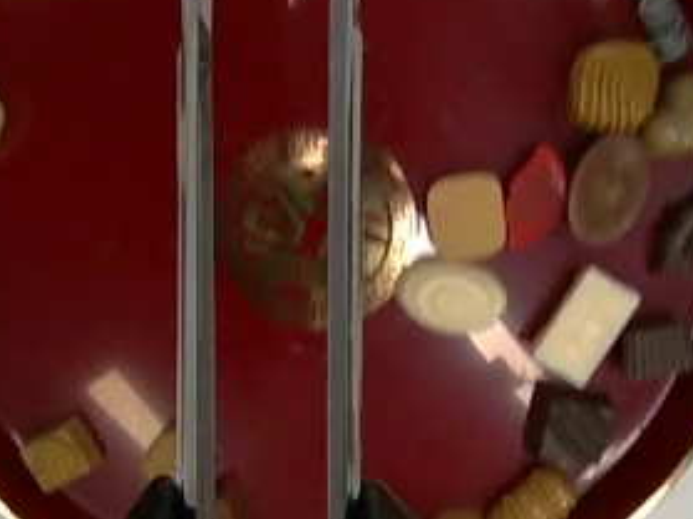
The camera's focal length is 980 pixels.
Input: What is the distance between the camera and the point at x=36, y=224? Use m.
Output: Roughly 0.348 meters.
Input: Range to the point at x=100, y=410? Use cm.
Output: 35.7 centimeters, roughly.
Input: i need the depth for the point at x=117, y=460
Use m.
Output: It's about 0.360 meters away.
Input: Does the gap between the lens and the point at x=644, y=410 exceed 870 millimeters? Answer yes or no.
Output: No
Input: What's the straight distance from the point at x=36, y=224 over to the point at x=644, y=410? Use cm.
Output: Approximately 22.9 centimeters.
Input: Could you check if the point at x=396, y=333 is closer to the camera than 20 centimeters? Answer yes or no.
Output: No
